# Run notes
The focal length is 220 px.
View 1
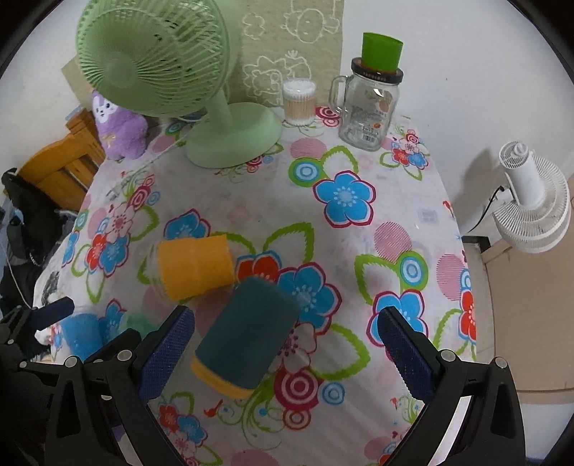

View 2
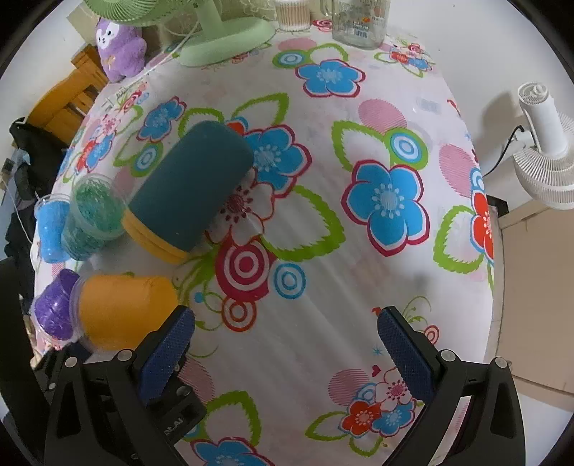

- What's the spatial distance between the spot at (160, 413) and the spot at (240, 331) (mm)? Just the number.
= 96
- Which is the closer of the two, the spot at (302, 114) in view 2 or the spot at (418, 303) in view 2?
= spot at (418, 303) in view 2
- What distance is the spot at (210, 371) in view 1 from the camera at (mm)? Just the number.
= 157
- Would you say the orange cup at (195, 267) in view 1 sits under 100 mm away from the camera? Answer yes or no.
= no
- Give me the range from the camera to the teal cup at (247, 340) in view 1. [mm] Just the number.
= 172
